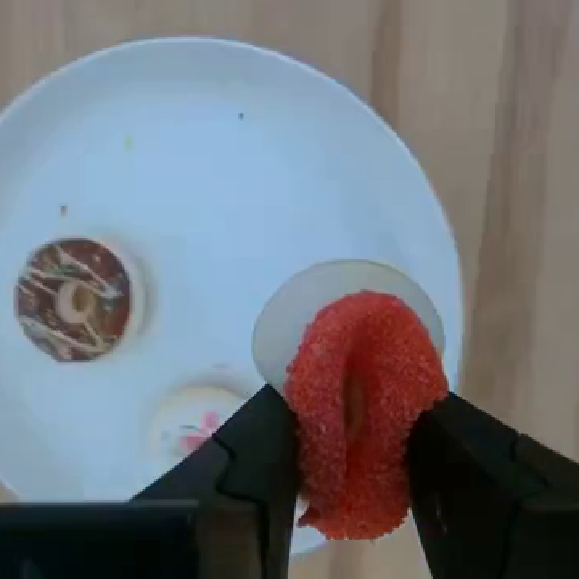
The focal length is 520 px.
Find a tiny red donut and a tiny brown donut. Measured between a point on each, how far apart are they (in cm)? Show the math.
Tiny red donut: at (362, 409), depth ≈ 9.3 cm
Tiny brown donut: at (78, 301), depth ≈ 19.5 cm
Difference in the image plane ≈ 9.5 cm
Depth difference = 19.5 - 9.3 = 10.2 cm
Total distance = sqrt(difference in the image plane^2 + depth difference^2) = sqrt(9.5^2 + 10.2^2) = 13.9 cm
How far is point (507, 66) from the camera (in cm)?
19.3
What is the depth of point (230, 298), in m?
0.21
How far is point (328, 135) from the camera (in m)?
0.19
